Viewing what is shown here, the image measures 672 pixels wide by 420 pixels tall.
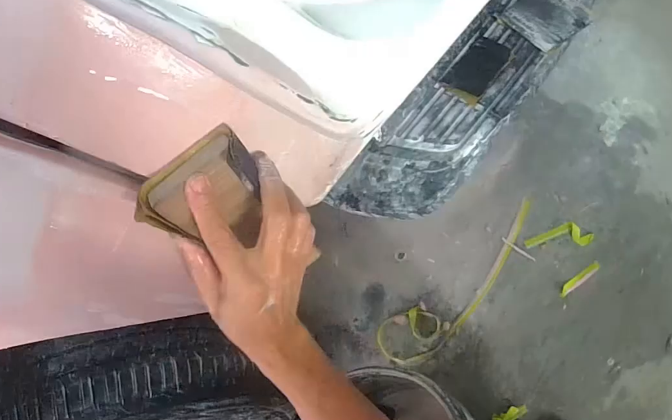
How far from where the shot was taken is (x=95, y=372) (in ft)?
1.311

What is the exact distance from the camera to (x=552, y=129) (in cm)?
83.1

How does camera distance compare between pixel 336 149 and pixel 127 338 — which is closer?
pixel 336 149

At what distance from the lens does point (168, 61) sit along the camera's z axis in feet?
0.756

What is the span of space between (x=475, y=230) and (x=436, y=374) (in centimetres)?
32.7

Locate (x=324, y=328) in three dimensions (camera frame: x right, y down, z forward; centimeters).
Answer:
(-2.3, 29.1, 94.3)

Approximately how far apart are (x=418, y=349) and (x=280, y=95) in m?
0.686

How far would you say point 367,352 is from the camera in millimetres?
866

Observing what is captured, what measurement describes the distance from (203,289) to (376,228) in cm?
71.7

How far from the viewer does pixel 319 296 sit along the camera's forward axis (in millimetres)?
982

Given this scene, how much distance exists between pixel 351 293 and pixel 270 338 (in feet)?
2.173

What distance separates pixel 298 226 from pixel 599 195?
2.395 feet

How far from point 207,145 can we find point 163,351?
343 mm

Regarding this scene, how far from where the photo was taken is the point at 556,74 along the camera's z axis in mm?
851

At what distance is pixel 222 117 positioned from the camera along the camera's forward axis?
0.268m

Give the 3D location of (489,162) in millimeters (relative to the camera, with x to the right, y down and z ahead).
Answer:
(380, -118, 913)

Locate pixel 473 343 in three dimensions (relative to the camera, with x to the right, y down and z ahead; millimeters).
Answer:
(296, 269, 760)

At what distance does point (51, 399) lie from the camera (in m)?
0.351

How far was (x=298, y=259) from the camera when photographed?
0.319 metres
